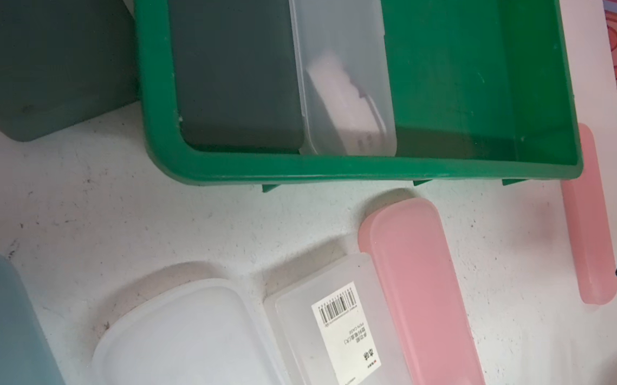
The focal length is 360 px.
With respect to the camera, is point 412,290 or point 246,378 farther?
point 412,290

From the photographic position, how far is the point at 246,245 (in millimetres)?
221

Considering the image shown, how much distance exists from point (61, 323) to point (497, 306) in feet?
1.079

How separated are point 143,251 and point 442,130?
250mm

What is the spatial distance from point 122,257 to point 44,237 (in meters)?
0.031

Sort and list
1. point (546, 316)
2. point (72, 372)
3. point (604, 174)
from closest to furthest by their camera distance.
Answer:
point (72, 372) < point (546, 316) < point (604, 174)

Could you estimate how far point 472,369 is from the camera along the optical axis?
0.880 feet

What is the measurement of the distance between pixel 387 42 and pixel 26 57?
0.230 metres

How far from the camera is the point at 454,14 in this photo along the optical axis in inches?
13.87

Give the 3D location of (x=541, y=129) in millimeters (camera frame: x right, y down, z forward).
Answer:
(242, -61, 351)

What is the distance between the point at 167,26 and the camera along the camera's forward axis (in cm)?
15.9

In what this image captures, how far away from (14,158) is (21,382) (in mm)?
89

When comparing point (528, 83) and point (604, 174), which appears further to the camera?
point (604, 174)

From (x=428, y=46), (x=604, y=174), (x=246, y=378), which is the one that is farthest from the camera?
(x=604, y=174)

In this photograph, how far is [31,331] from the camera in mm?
160

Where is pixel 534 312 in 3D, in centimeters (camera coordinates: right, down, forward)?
(24.2, 12.0, 34.8)

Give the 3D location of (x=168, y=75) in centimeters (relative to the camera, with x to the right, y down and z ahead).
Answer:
(-5.3, -4.2, 15.6)

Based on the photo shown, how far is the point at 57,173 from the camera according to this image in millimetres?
187

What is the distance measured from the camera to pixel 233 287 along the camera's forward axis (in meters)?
0.198

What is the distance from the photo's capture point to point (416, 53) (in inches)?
12.49

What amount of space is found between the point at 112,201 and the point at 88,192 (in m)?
0.010

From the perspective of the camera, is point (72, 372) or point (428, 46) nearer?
point (72, 372)

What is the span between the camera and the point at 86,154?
0.194 m
